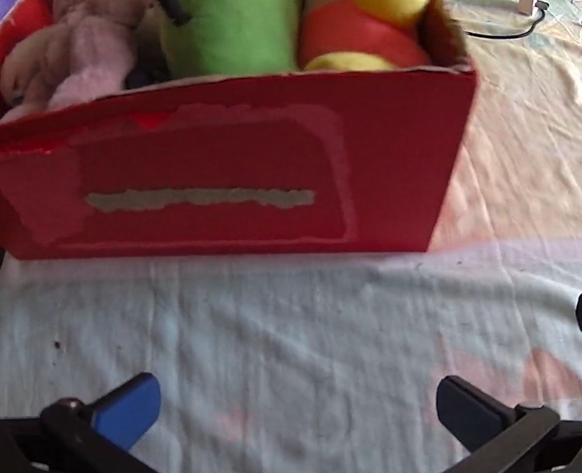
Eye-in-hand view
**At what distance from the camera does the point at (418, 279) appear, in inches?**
9.3 in

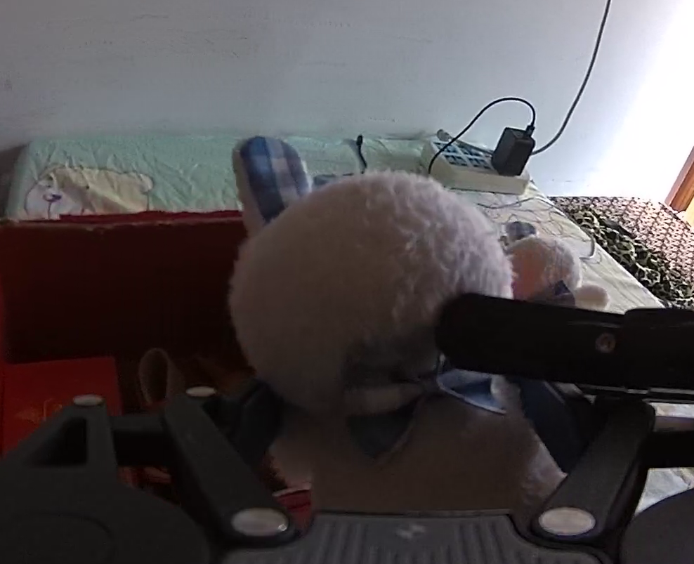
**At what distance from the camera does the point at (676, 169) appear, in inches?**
52.7 in

